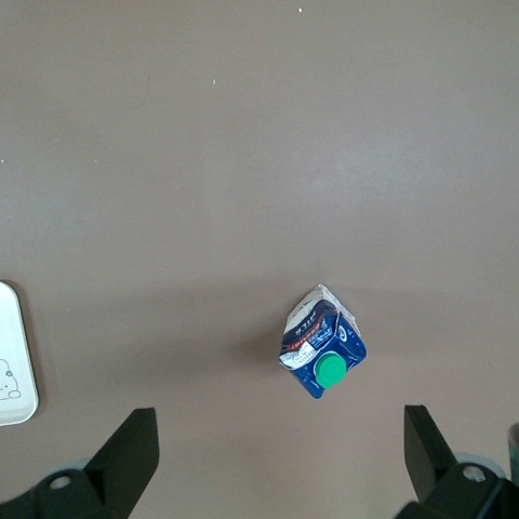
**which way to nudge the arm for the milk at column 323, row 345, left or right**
right

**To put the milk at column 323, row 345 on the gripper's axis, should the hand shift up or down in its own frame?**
down

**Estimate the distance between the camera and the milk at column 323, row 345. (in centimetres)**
42.9

